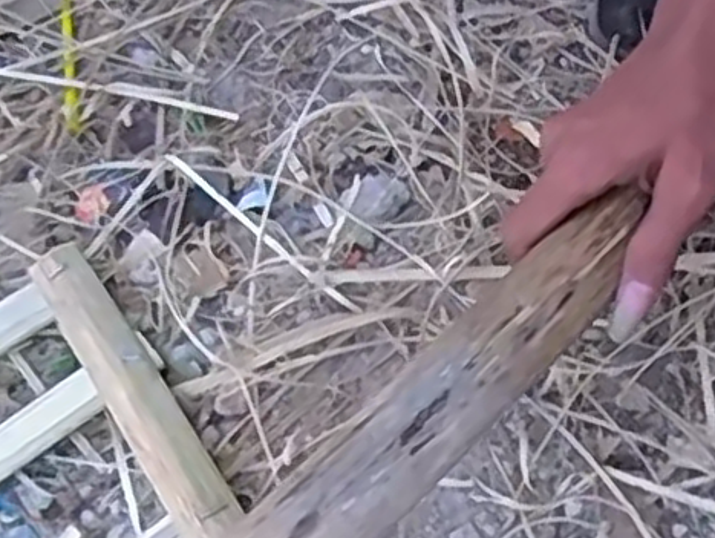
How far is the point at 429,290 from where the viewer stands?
1.599 feet

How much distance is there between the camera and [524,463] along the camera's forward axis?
1.453ft

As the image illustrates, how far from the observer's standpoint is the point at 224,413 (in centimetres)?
46.5

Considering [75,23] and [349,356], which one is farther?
[75,23]

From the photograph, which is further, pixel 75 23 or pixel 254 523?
pixel 75 23

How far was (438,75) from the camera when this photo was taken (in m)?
0.559

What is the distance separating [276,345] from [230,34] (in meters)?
0.233

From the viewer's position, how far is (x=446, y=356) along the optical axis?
0.365 m

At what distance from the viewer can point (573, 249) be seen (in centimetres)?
38.4

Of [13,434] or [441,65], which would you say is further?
[441,65]

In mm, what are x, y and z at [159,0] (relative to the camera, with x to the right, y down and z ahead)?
(-133, -182, 618)

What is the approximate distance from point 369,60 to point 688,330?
0.829 feet

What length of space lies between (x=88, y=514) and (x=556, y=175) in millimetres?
273

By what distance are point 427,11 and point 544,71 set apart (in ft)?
0.281

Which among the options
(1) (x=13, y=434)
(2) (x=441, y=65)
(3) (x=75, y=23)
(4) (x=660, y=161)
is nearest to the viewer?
(4) (x=660, y=161)

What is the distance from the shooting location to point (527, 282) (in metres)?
0.379

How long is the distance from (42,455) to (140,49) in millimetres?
269

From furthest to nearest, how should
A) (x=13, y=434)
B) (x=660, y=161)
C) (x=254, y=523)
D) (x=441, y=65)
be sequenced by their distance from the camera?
(x=441, y=65)
(x=13, y=434)
(x=660, y=161)
(x=254, y=523)

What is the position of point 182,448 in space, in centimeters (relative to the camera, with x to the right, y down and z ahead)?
(-8.0, 8.2, 44.2)

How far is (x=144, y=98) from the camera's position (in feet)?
1.894

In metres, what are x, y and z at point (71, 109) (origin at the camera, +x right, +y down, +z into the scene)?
(-0.178, -0.100, 0.577)

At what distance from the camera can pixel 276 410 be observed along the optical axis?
18.67 inches

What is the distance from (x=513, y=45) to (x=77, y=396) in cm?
32.6
